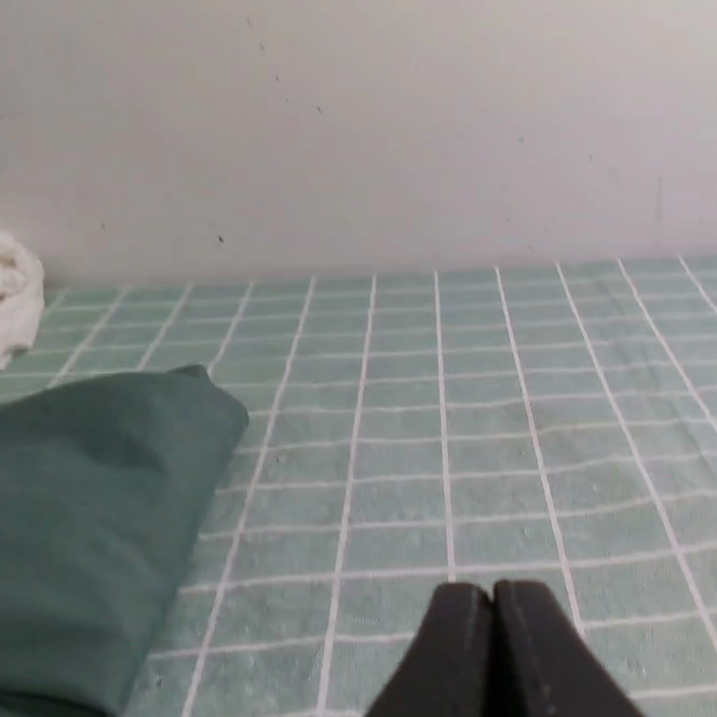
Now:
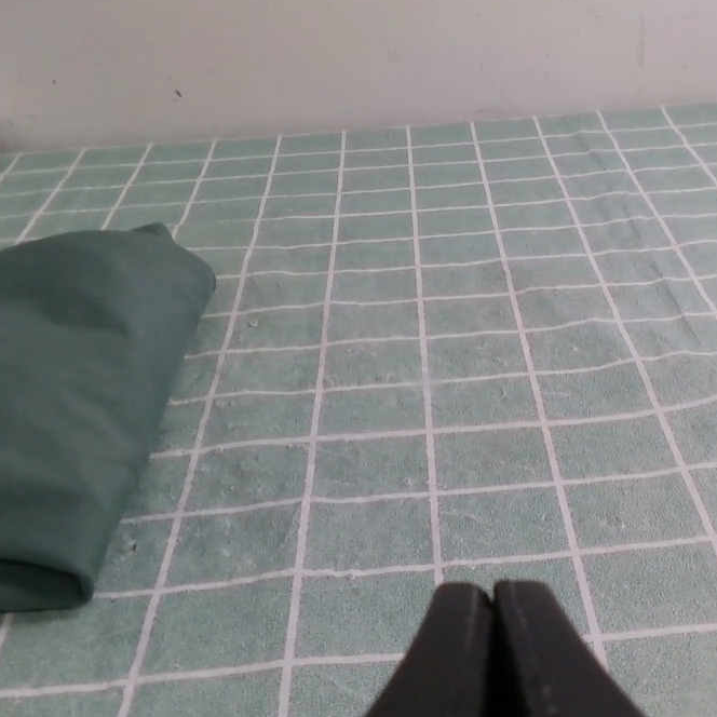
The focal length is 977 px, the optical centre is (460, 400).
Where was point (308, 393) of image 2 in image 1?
[333, 530]
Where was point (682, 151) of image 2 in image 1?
[699, 299]
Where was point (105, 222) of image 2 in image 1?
[144, 359]
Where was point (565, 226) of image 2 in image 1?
[585, 368]
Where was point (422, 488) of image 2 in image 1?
hidden
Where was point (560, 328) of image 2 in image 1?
[581, 467]
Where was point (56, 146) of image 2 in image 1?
[101, 285]
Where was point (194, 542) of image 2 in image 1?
[218, 679]
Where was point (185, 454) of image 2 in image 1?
[211, 589]
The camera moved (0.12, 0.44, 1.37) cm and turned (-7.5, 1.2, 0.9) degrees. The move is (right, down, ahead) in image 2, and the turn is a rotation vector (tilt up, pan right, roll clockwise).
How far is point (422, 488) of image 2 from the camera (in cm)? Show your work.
In image 1: hidden, so can't triangulate
Depth: about 37.6 cm
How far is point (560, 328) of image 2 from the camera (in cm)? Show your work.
In image 1: (581, 467)
Lens distortion: small
With the camera's turn undone = (581, 467) rotated by (7.5, -1.2, -0.9) degrees = (560, 337)
Parallax in y = 337 - 328 = 9 px, too small to triangulate
Depth: about 47.7 cm
